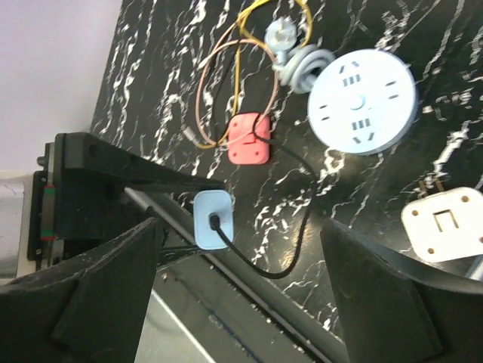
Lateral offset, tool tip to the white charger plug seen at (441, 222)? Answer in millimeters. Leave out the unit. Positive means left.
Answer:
-177
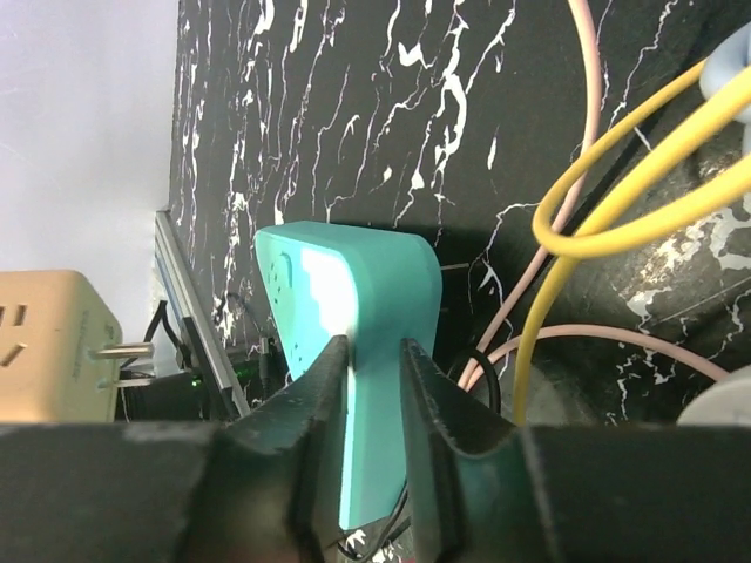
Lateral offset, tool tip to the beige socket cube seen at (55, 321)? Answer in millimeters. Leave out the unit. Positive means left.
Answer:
106
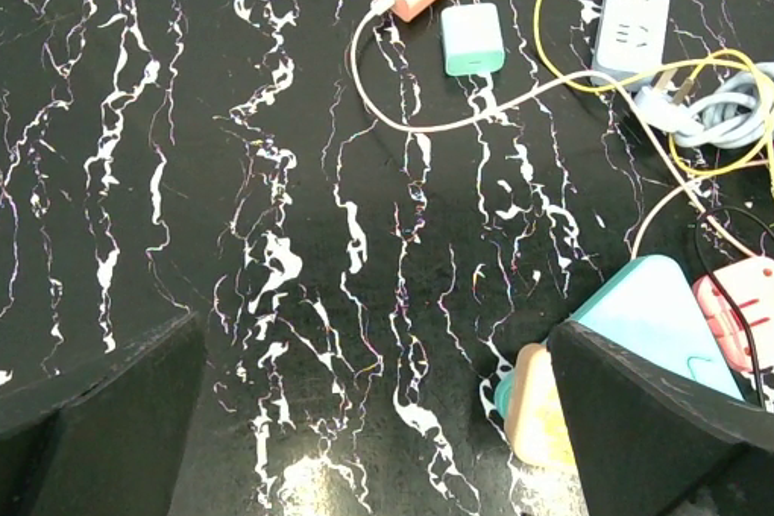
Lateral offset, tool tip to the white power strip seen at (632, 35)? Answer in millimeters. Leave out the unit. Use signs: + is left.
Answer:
-172
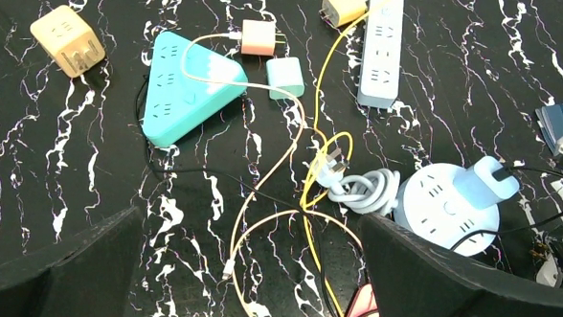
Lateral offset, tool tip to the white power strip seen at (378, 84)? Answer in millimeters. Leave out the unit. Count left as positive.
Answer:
-144
